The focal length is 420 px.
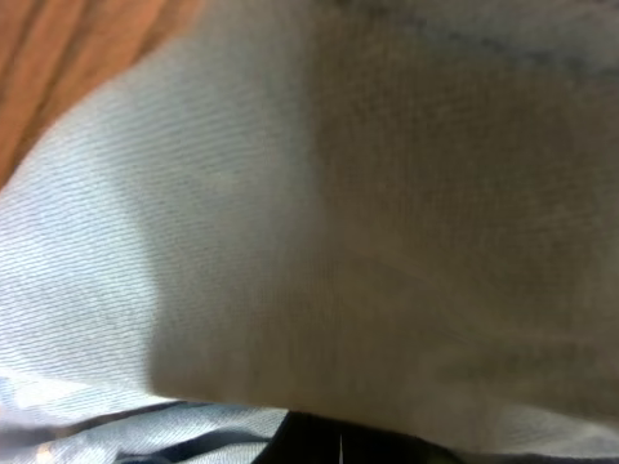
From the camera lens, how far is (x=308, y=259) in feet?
0.293

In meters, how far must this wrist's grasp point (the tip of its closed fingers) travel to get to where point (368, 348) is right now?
0.011

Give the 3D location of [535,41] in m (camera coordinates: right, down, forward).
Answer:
(0.037, -0.031, 0.064)

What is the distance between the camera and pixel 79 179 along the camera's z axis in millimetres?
89

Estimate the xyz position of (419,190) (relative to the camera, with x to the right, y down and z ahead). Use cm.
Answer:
(2.1, -0.8, 7.8)

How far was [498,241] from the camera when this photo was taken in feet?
0.255

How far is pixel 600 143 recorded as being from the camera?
0.223 feet

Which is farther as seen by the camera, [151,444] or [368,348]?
[151,444]

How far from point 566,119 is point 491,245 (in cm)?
2.6

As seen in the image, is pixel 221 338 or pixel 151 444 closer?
pixel 221 338

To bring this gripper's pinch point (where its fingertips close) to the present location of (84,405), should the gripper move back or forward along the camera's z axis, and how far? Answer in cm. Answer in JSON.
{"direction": "forward", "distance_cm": 3.0}

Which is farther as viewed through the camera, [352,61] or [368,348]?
[368,348]

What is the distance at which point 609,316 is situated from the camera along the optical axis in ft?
0.257

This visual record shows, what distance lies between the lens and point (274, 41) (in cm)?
7.2

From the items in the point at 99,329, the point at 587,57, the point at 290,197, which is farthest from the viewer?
the point at 99,329

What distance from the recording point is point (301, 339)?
95mm

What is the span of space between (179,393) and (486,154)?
0.092 meters

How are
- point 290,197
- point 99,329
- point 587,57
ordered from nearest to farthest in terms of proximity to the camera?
point 587,57, point 290,197, point 99,329

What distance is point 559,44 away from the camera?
64 millimetres

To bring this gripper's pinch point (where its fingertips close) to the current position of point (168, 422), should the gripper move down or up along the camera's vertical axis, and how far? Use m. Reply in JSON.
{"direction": "down", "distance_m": 0.019}

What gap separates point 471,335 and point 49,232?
0.313 ft

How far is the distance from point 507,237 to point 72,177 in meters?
0.088

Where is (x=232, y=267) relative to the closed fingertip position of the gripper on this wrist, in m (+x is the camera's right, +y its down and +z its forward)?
(-0.024, -0.027, -0.002)

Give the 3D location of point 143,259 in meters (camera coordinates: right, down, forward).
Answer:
(-0.036, 0.006, 0.096)

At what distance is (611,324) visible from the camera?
79 mm

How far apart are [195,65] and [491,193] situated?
5.9cm

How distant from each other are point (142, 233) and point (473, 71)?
0.240ft
